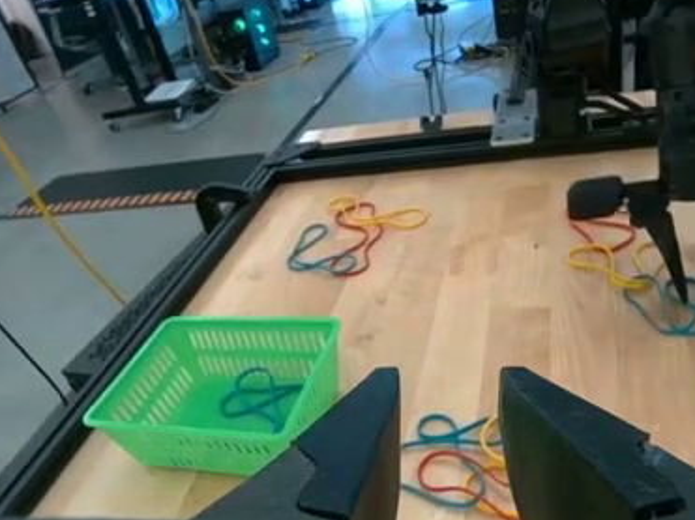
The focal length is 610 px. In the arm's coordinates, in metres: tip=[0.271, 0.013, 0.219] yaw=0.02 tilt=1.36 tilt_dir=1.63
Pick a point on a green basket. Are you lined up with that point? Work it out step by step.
Green basket: at (199, 434)
Spot straight below the gripper: below the image
Error right in the image ≈ -0.161 m
Error up in the image ≈ 0.185 m
Image right, in the arm's axes = (cos(yaw), sin(yaw)) = (cos(0.02), sin(0.02)) = (1.000, 0.020)
Image up, in the arm's axes = (-sin(yaw), cos(yaw)) = (-0.020, 1.000)
Move = error right × image right + error up × image up = -0.161 × (1.000, 0.020) + 0.185 × (-0.020, 1.000) = (-0.165, 0.182) m
Target = tip + move = (0.271, 0.013) + (-0.165, 0.182) = (0.106, 0.195) m
Distance to move = √((-0.165)² + 0.182²) = 0.246 m
Lined up (within 0.02 m)? 0.246 ≥ 0.02, so no
